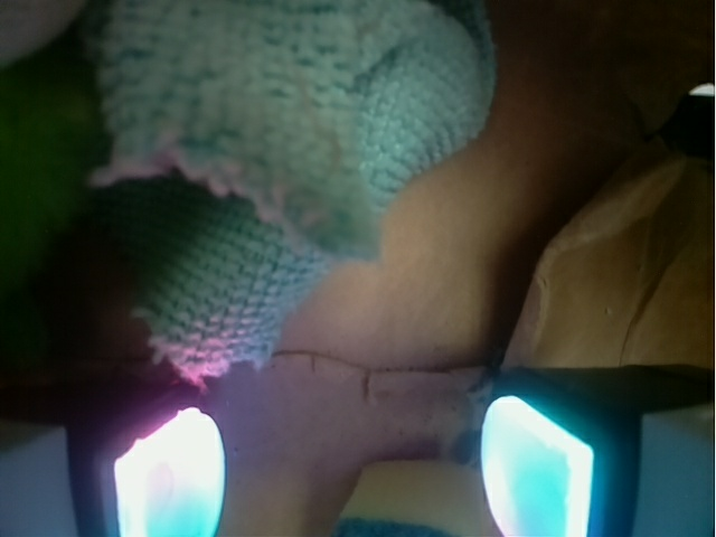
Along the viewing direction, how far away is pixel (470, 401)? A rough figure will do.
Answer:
approx. 3 inches
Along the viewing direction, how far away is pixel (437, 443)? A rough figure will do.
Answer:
approx. 3 inches
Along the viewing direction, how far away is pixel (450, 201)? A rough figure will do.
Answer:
approx. 3 inches
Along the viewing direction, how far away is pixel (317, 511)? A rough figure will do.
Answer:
approx. 3 inches
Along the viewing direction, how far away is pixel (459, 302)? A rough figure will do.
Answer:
approx. 3 inches
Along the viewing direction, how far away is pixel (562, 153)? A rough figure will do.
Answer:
approx. 3 inches
